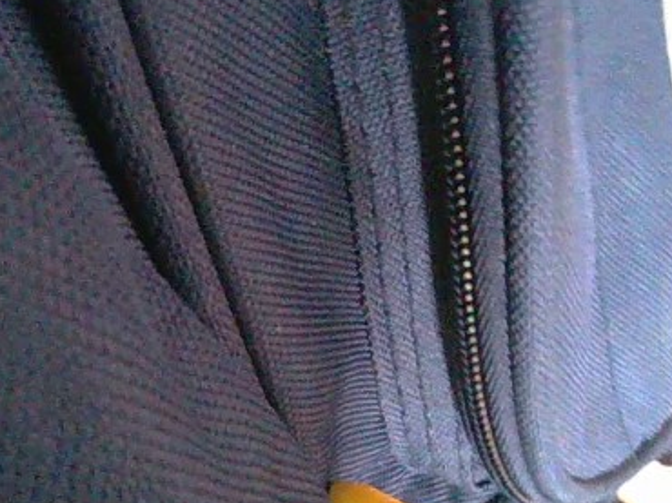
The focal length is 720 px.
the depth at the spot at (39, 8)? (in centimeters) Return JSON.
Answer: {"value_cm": 5.9}
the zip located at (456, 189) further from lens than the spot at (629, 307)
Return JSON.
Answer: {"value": false}
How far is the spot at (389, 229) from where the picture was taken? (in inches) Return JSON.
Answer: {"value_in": 3.7}
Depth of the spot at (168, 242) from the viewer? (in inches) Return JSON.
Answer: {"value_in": 2.6}
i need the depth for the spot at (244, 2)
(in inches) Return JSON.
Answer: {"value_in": 3.0}
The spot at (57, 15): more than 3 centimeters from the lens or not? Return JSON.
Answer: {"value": true}
